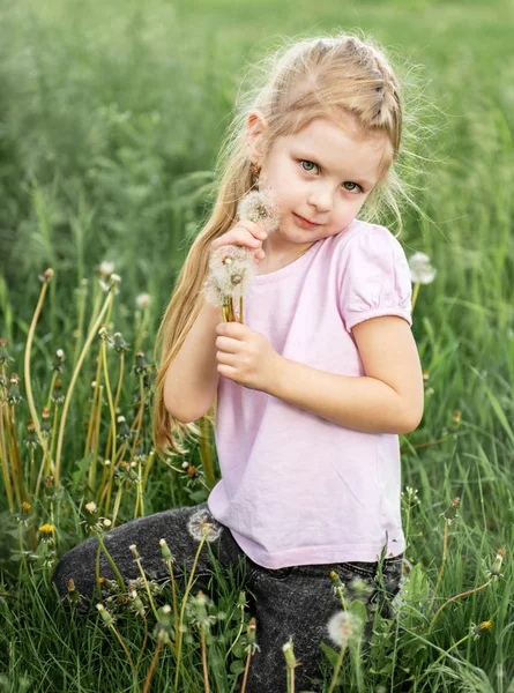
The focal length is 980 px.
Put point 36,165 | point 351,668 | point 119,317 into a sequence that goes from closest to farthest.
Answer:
point 351,668 → point 119,317 → point 36,165

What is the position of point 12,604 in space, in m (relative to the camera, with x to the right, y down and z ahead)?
(-0.56, 0.59, 2.24)

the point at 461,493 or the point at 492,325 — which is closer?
the point at 461,493

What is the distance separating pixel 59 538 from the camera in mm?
2361

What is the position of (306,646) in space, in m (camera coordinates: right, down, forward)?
(0.10, 0.61, 1.99)

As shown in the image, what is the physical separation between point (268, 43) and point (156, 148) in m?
3.10

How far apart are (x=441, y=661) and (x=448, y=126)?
321cm

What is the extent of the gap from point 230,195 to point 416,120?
1.43 ft

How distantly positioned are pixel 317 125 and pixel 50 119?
2645 millimetres

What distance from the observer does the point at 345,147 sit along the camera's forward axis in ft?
6.03

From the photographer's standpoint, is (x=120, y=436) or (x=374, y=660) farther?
(x=120, y=436)

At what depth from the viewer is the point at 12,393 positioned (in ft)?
7.34

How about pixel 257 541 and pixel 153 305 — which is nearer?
pixel 257 541

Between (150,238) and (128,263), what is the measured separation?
12.9 inches

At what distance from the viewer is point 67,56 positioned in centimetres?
501

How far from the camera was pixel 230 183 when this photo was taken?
6.90 ft

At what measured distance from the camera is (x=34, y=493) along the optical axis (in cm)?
255

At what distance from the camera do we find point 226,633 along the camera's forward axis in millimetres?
2002

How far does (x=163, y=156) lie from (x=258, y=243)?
2.88m

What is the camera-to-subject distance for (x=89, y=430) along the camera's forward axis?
2.50 meters

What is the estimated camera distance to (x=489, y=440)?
2916 millimetres

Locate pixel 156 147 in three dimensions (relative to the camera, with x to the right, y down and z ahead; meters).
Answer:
(-0.47, -0.93, 4.57)

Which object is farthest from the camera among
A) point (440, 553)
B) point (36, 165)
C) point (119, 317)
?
point (36, 165)
